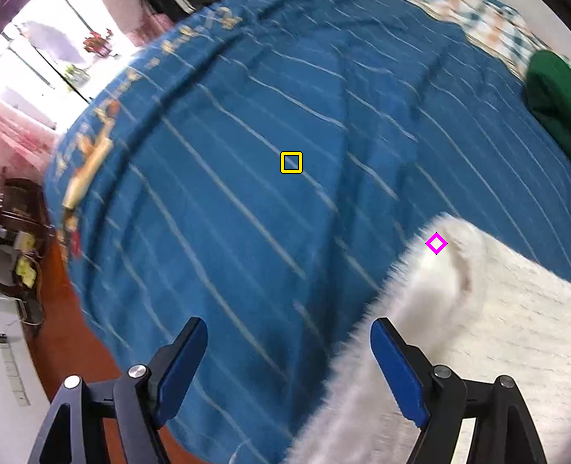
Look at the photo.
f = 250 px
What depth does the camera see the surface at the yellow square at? 223 mm
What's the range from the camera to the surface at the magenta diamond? 175 mm
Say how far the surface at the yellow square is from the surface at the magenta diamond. 141 mm
